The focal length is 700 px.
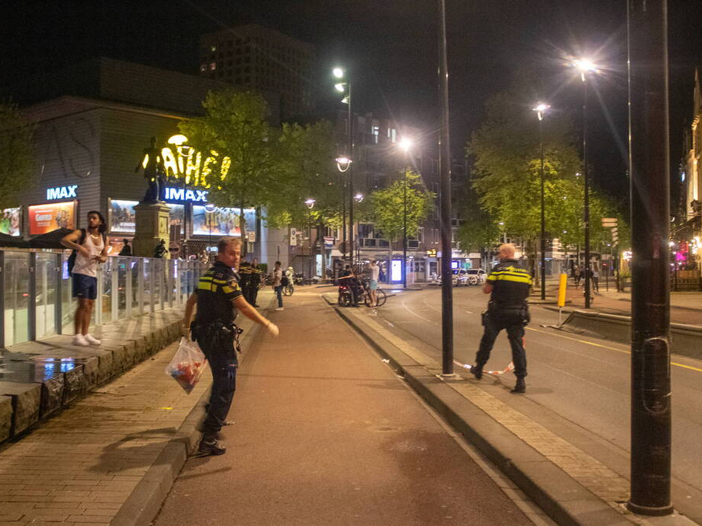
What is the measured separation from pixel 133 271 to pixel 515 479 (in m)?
11.6

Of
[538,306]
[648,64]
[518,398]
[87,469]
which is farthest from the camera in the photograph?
[538,306]

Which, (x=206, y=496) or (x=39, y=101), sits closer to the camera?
(x=206, y=496)

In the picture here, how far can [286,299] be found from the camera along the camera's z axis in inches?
1344

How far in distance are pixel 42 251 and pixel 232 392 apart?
5364mm

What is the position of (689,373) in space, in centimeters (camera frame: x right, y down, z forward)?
(520, 169, 1081)

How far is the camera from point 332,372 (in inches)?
421

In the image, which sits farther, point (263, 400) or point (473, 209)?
point (473, 209)

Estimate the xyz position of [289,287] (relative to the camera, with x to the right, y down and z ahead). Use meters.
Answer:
(-3.36, 1.34, 38.05)

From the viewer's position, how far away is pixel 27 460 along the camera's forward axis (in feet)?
16.8

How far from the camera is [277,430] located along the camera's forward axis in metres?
6.78

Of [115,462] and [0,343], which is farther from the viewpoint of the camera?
[0,343]

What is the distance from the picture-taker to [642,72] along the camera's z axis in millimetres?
4131

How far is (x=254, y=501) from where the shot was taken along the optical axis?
4.69 m

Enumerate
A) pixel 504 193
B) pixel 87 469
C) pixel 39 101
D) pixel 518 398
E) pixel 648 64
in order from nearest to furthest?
pixel 648 64, pixel 87 469, pixel 518 398, pixel 504 193, pixel 39 101

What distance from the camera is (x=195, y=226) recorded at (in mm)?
50623

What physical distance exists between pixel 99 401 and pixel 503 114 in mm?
37127

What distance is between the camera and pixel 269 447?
616cm

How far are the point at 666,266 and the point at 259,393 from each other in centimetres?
593

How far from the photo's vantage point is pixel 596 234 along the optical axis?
56.0m

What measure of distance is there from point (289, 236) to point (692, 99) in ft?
102

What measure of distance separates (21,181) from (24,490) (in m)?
43.0

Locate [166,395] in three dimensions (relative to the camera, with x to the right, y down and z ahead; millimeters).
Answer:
(-2083, 1493, 7838)
